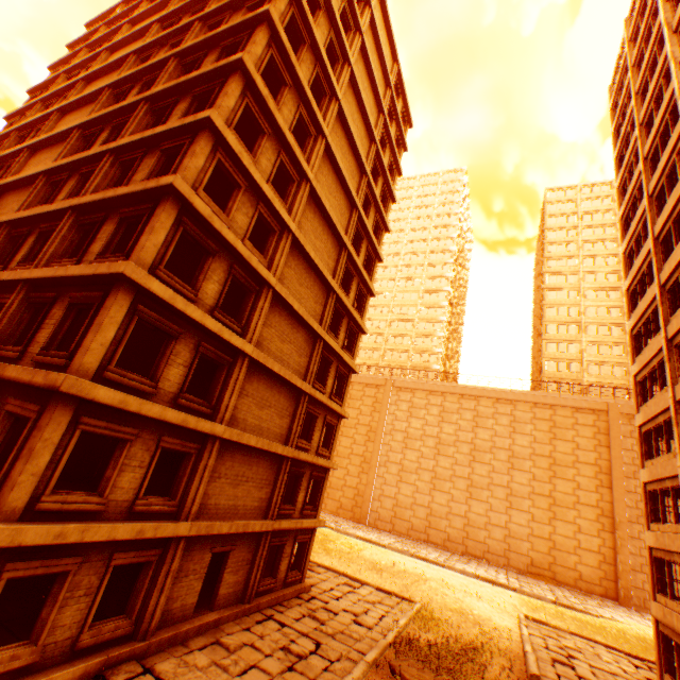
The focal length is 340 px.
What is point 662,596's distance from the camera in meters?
15.5

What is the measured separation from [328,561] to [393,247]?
192 feet

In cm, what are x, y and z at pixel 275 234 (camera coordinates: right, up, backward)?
(-276, 453, -1458)

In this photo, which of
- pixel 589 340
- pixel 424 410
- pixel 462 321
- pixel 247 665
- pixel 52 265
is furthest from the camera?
pixel 462 321

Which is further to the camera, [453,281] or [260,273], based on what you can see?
[453,281]

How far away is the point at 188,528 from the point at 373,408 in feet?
123

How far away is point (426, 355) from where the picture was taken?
5722cm

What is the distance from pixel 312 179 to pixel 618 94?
93.7ft

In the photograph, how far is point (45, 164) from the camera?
56.2 feet

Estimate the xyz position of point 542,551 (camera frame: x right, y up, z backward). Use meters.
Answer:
(20.07, -21.02, -33.72)

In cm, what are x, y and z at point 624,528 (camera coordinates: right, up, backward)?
(2672, -1773, -3197)

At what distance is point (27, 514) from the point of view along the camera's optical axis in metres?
7.42

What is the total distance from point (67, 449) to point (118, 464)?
1400mm

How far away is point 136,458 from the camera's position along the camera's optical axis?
377 inches

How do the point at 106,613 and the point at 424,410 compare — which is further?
the point at 424,410

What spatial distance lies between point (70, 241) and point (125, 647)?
12.4m

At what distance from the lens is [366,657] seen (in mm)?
12305

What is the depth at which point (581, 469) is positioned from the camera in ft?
116

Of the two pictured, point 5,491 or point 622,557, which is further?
point 622,557

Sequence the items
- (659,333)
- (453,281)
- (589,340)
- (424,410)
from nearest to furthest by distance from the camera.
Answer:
(659,333) → (424,410) → (589,340) → (453,281)

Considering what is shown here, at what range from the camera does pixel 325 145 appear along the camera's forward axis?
58.0ft

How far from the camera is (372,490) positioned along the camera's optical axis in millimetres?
42031

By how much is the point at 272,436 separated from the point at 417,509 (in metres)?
31.2
